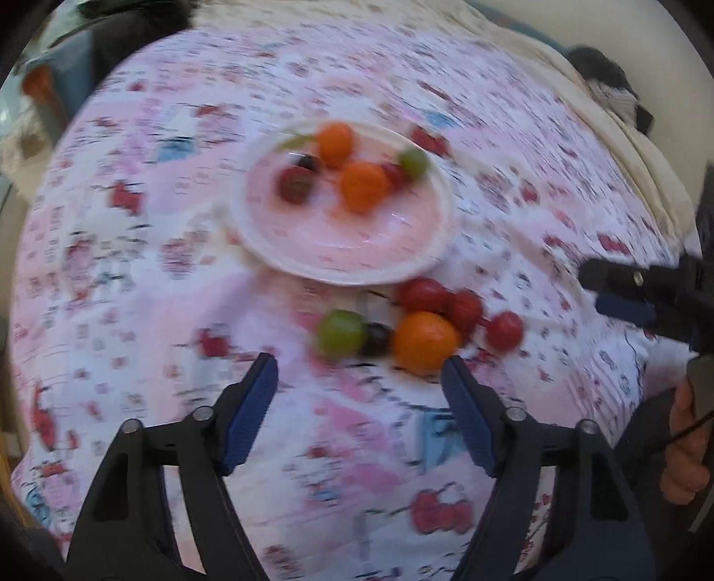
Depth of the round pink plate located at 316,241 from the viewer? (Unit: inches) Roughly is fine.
About 8 in.
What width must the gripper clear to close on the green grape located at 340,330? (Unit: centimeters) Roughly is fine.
I'd say 3 cm.
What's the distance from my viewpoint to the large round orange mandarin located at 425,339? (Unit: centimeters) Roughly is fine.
Around 16 cm.
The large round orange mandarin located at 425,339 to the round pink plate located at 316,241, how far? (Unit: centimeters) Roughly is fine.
I get 11 cm.
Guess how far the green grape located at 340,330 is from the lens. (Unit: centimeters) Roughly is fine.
The depth is 17 cm.
